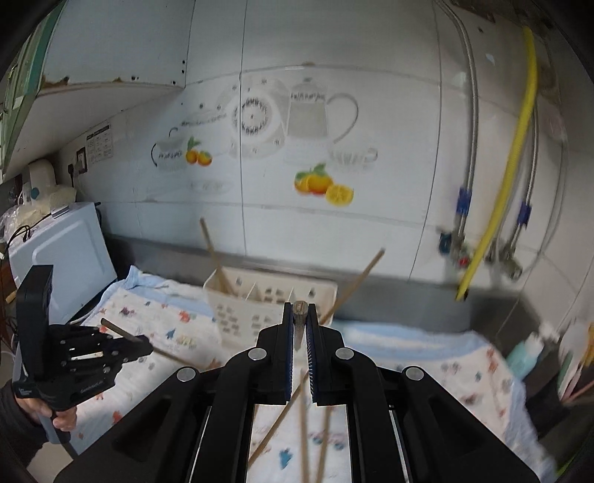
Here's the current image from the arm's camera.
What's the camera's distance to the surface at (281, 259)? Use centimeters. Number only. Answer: 45.2
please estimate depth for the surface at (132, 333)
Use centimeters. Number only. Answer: 38.2
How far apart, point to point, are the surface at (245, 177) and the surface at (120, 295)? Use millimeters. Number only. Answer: 473
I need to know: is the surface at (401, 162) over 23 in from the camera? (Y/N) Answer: N
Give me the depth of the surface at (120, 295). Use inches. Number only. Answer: 19.0
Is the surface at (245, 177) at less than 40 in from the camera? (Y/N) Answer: Y
